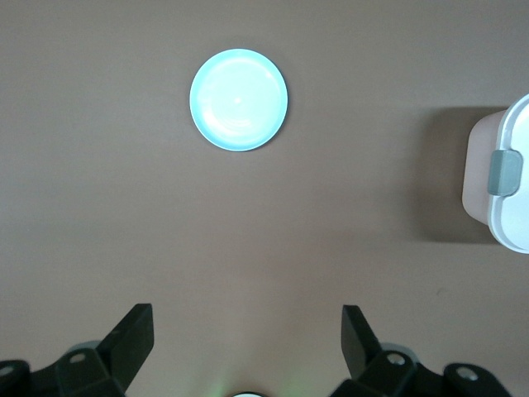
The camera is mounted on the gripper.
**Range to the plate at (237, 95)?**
0.609 m

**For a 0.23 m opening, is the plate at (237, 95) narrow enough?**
yes

